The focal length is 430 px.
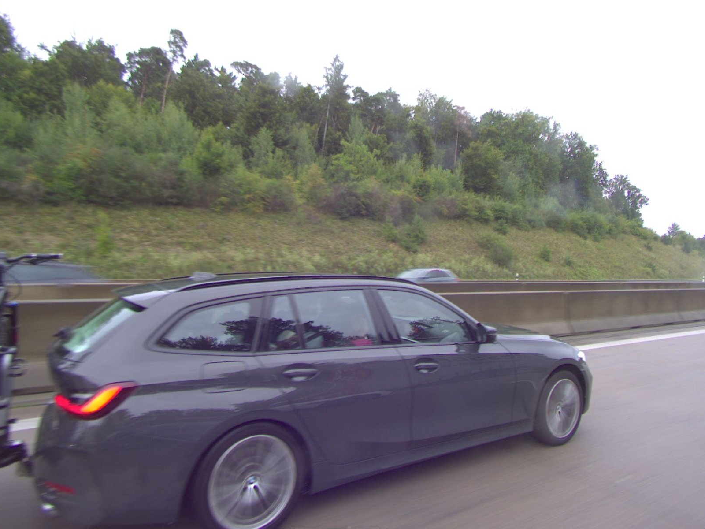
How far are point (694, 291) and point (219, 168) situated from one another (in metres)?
31.0

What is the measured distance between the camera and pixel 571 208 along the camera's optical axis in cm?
7595

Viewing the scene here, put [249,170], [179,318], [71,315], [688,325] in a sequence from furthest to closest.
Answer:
[249,170]
[688,325]
[179,318]
[71,315]

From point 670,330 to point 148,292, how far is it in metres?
12.7

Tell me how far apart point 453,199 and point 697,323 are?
42.1m

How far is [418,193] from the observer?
165 ft

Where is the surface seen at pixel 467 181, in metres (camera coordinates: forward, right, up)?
(80.61, 21.02, 14.65)

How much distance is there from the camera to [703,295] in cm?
1548

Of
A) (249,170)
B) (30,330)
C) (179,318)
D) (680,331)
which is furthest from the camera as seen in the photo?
(249,170)

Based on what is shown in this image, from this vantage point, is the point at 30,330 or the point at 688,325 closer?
the point at 30,330

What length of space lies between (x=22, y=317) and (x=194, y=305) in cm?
78

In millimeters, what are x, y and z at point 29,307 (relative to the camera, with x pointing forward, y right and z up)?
(1975, -1513, -193)

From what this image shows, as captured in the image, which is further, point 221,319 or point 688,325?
point 688,325

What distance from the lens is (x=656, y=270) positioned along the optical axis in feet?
238

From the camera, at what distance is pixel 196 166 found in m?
35.3

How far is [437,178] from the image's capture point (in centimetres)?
6962

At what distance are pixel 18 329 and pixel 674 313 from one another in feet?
54.0

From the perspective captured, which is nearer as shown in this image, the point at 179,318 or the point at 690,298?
the point at 179,318

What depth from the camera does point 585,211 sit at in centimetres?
7544

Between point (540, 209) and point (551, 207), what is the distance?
1.94 meters

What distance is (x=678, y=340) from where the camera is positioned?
379 inches

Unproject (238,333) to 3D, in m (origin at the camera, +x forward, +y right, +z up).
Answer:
(2.51, -0.67, -0.39)

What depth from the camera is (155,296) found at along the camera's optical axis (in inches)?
91.4
